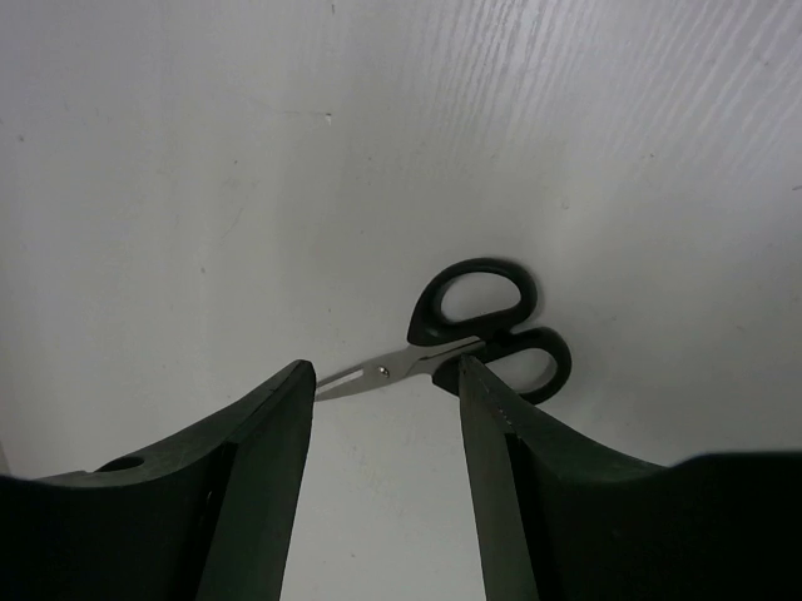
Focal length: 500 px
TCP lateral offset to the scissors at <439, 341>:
Right 2 cm.
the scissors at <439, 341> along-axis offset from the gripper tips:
4 cm.
